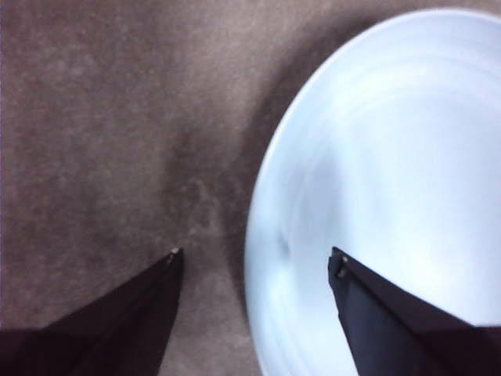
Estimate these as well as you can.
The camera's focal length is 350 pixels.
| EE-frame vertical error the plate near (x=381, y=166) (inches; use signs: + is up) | 1 |
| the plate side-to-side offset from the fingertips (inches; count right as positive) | 2 |
